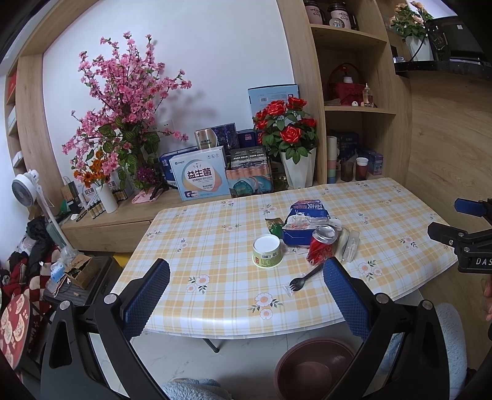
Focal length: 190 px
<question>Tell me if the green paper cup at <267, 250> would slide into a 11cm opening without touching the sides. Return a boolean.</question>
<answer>True</answer>
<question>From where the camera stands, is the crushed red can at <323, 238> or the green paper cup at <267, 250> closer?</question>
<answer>The crushed red can</answer>
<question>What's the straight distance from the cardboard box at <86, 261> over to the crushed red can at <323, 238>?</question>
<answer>~114.2cm</answer>
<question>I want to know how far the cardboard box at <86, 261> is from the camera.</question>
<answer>~74.3cm</answer>
